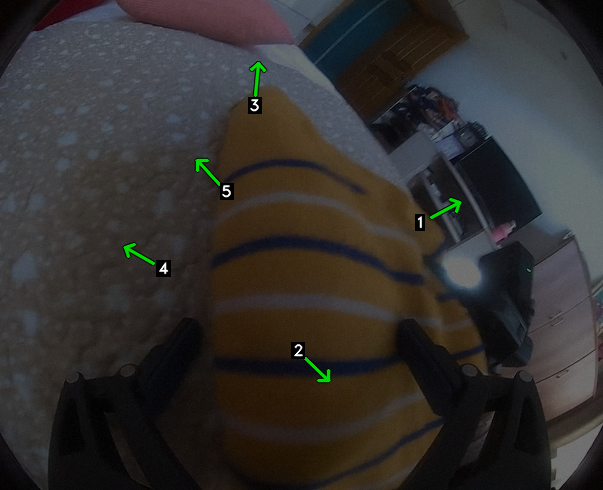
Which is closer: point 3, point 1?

Point 3.

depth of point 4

0.085 meters.

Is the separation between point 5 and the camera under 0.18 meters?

Yes.

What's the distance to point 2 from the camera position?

0.072 meters.

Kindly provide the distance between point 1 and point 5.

1.814 meters.

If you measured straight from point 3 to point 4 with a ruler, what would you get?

0.411 meters.

